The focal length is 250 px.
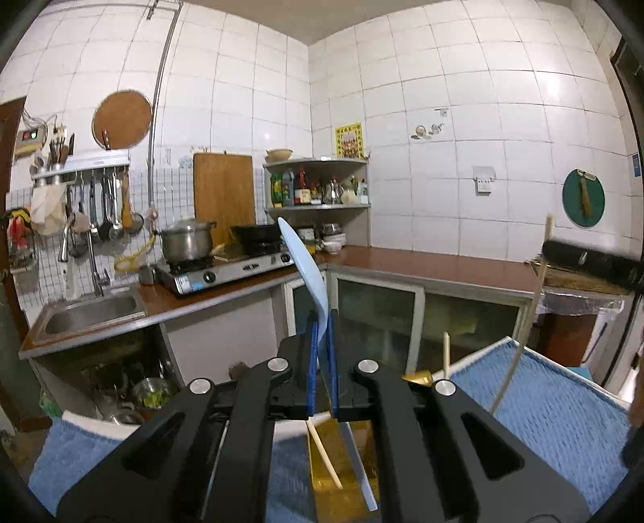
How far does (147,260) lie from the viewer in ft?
3.606

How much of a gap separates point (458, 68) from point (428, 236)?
1212mm

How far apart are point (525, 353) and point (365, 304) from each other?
0.911 meters

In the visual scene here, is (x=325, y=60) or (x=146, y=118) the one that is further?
(x=325, y=60)

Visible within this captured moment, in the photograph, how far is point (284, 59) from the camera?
1.628 meters

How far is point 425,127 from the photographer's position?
138.4 cm

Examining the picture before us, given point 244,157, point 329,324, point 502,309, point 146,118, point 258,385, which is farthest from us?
point 244,157

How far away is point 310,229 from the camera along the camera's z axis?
180.7 cm

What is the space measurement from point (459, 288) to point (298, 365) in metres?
1.020

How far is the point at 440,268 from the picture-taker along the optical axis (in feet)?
3.753

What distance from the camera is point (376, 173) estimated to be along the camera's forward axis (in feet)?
5.524

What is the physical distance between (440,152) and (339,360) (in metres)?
1.643

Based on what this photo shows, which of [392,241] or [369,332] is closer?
[369,332]

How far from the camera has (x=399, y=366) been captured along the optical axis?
46.63 inches

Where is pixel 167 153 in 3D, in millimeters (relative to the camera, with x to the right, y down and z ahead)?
(-867, -581, 1118)

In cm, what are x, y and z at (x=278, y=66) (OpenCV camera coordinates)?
(-35.5, -157.9, 159.5)

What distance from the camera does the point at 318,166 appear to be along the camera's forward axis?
1.673m

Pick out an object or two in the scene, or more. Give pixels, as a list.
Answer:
- blue mat (555,410)
- pale blue spoon (299,258)
- yellow box (342,463)
